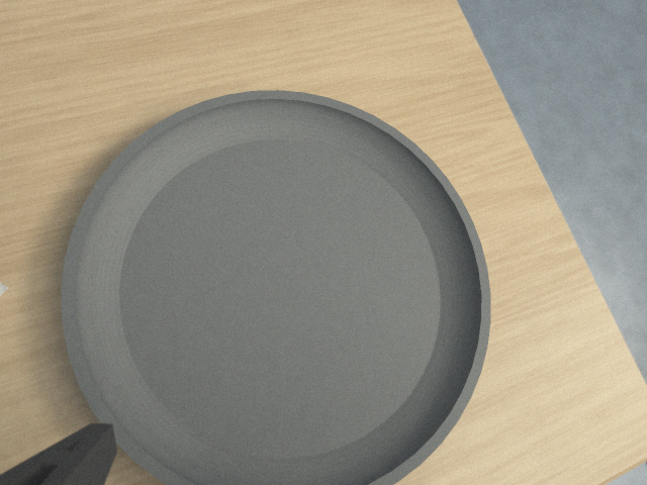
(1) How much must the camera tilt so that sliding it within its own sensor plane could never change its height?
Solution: Roughly 21 degrees
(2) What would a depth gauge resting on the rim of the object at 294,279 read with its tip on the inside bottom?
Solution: Roughly 0.009 metres
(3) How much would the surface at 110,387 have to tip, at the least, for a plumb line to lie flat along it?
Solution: Roughly 50 degrees
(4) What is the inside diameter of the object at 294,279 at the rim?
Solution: Roughly 0.130 metres
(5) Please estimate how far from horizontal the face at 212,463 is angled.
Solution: Roughly 29 degrees
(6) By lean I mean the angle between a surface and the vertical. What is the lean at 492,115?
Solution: Roughly 90 degrees
